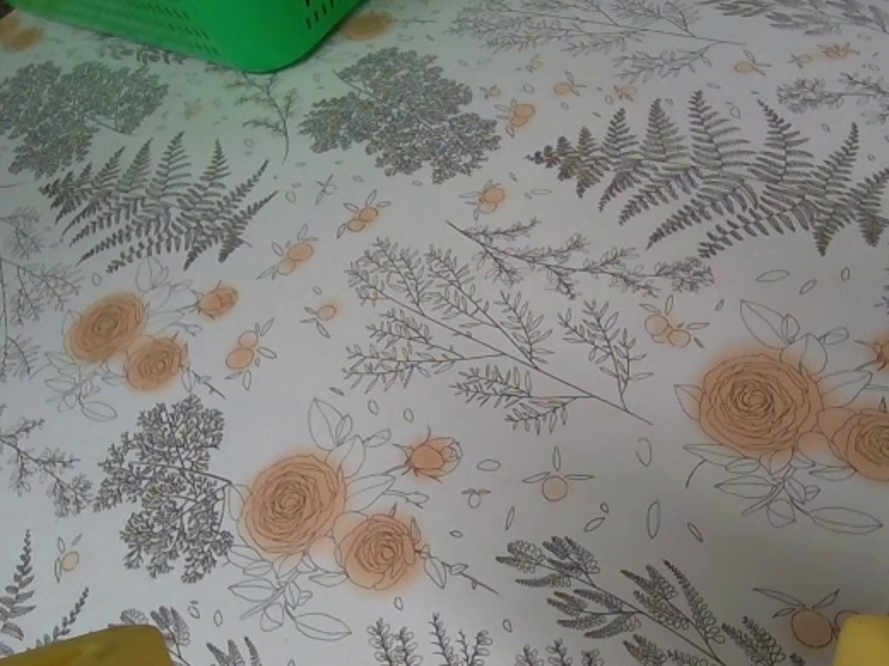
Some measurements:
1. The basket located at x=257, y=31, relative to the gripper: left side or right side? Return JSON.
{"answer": "left"}
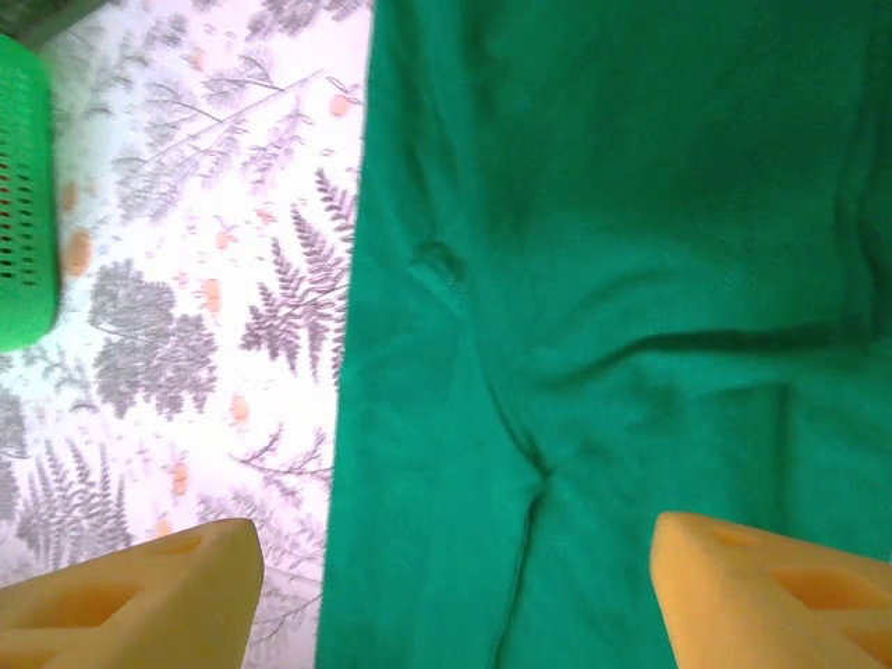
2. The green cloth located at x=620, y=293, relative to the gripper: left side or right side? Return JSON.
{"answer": "right"}
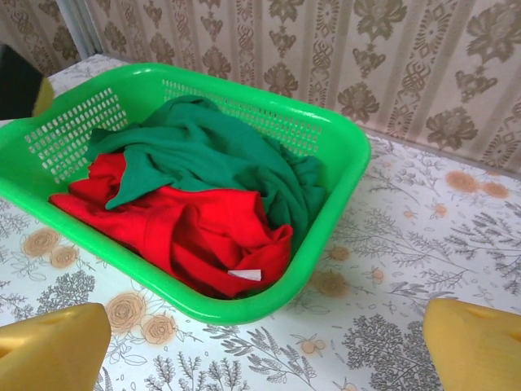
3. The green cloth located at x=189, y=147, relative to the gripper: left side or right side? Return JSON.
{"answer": "left"}
